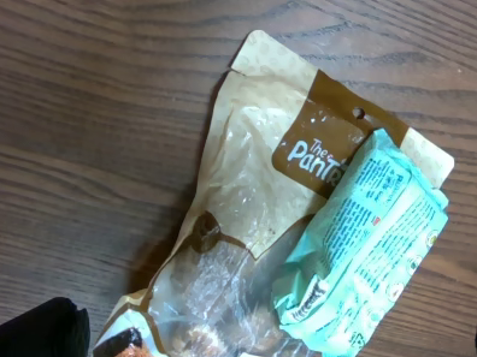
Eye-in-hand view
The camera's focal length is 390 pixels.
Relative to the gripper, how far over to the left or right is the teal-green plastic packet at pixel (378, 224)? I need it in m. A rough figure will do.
0.06 to the right
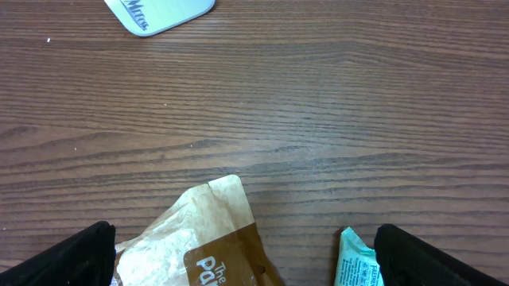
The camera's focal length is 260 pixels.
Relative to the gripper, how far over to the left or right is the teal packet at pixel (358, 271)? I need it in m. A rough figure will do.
0.07 to the right
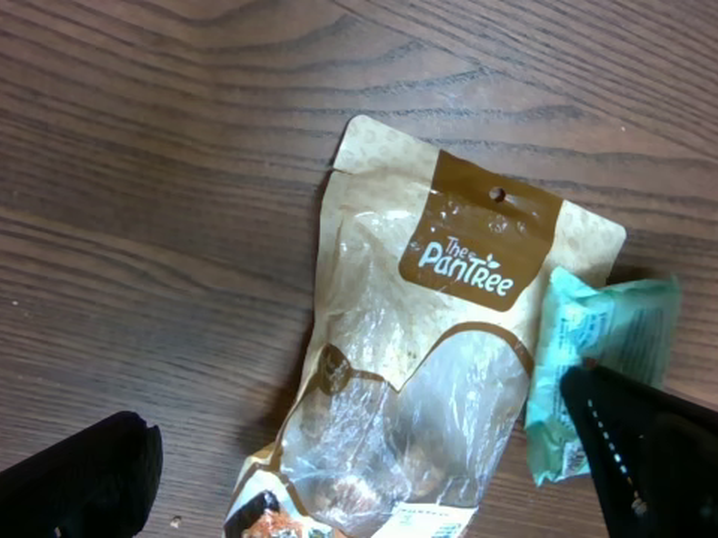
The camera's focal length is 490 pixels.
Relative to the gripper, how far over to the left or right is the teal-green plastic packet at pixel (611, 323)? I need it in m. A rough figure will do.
0.11 to the right
